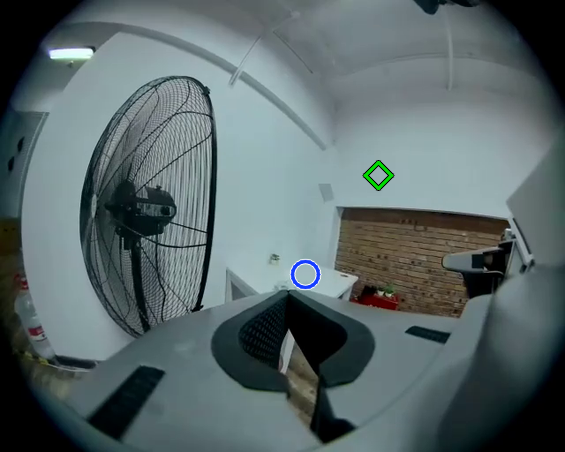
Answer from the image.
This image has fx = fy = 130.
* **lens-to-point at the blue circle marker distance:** 86.2 centimeters
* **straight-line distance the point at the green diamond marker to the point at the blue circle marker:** 120.6 centimeters
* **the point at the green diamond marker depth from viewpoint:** 113.5 centimeters
